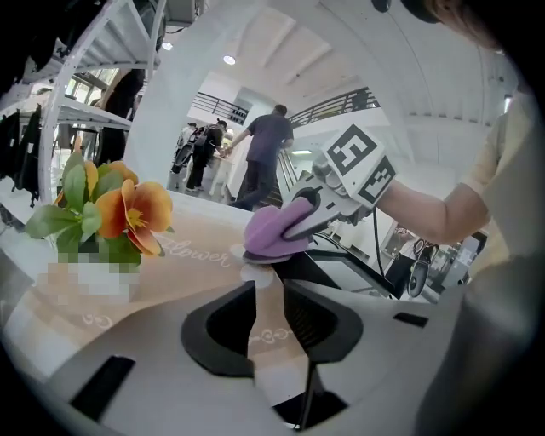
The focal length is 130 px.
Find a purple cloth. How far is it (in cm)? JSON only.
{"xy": [264, 232], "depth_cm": 20.6}
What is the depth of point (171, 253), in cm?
18.4
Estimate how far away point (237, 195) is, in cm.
282.9
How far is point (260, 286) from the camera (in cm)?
20.3
